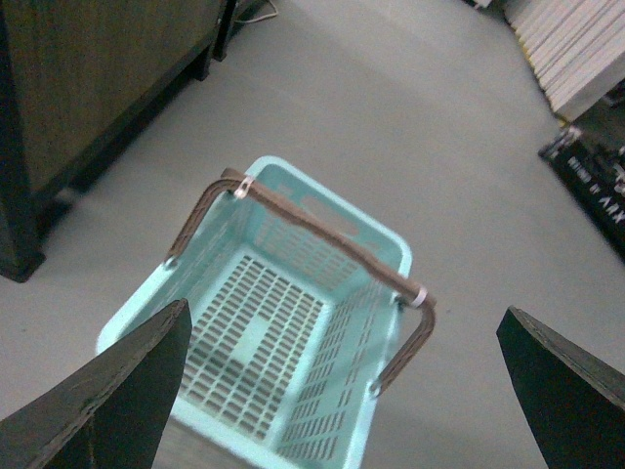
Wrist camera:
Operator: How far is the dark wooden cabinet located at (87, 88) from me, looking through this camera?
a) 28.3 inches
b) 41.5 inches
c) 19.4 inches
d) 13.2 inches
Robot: c
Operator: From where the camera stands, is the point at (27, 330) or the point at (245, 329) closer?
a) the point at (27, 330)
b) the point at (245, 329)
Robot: a
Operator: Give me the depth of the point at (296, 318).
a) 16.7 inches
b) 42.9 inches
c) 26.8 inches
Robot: c
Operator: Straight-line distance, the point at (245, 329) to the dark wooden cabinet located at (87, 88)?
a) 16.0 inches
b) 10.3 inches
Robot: a
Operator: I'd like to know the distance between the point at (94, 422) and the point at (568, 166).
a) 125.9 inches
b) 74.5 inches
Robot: b
